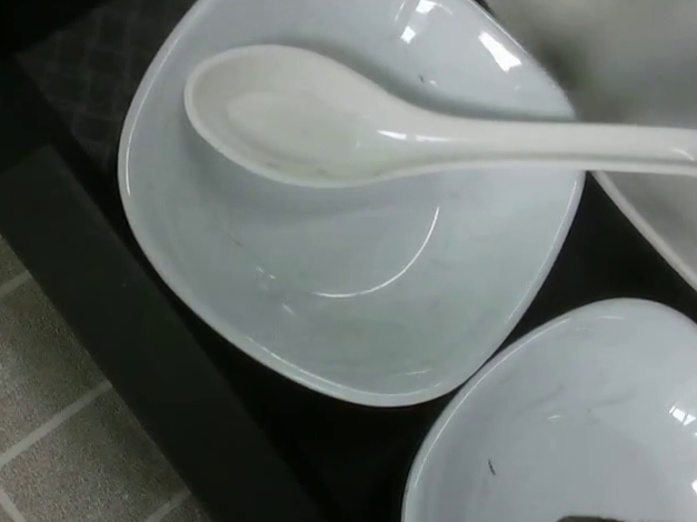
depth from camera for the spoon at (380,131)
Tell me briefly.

Approximately 308 mm.

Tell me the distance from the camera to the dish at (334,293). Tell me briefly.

About 301 mm from the camera.

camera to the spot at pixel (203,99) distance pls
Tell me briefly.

Roughly 281 mm from the viewpoint.

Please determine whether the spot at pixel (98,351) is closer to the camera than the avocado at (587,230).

I don't see an avocado.

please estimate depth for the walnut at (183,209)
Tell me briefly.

I can't tell, because I don't see any walnut.

